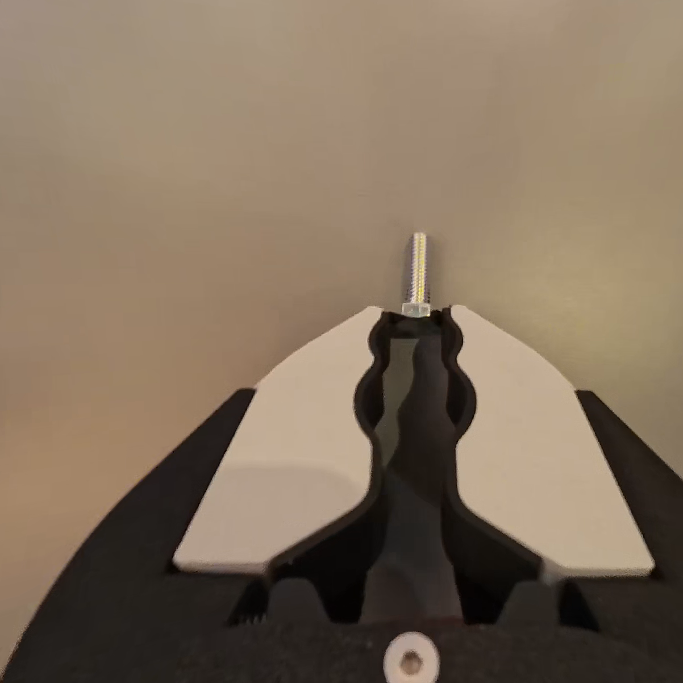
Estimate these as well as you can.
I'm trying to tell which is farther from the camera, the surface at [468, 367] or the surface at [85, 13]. The more distant is the surface at [85, 13].
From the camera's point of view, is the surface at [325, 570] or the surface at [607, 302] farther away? I'd go with the surface at [607, 302].
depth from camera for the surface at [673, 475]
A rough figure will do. It's 3 in away.
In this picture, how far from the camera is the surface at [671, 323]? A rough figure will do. Roughly 5 in.
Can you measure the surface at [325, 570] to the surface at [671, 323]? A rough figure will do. Approximately 5 in.
